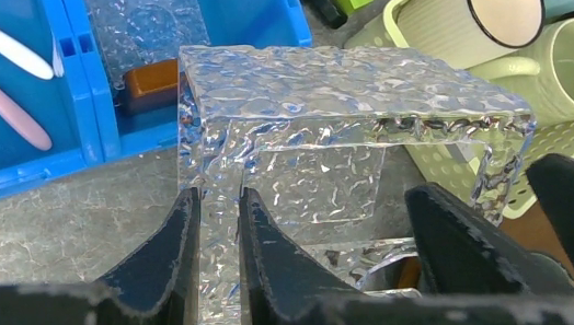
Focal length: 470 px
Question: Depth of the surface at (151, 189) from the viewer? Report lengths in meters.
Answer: 0.376

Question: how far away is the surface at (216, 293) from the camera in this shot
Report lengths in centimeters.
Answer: 14.7

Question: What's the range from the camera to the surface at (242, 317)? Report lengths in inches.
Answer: 5.9

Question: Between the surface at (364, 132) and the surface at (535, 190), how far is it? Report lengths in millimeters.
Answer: 78

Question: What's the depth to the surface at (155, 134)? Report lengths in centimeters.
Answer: 32.6

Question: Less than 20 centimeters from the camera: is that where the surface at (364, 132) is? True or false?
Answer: True

